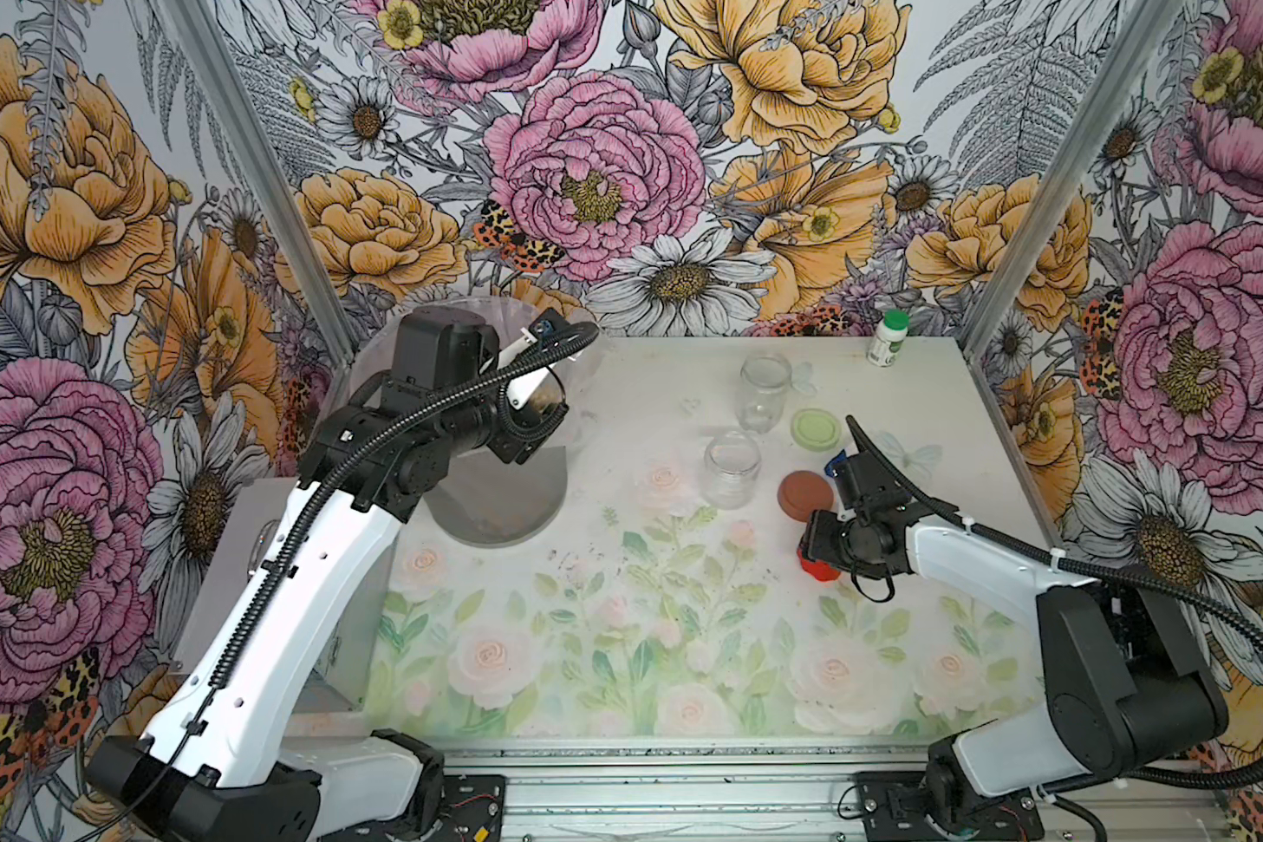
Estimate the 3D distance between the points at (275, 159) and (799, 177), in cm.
79.5
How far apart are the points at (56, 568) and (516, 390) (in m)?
0.488
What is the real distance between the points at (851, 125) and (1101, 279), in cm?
42.0
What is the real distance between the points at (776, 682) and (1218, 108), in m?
0.858
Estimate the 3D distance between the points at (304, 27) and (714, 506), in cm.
86.2
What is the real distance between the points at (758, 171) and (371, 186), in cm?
60.0
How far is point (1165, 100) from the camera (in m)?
0.833
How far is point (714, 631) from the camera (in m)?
0.893
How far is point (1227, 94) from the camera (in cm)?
74.6
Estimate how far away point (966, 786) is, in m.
0.647
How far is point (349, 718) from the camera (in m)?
0.818
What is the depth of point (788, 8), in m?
0.843
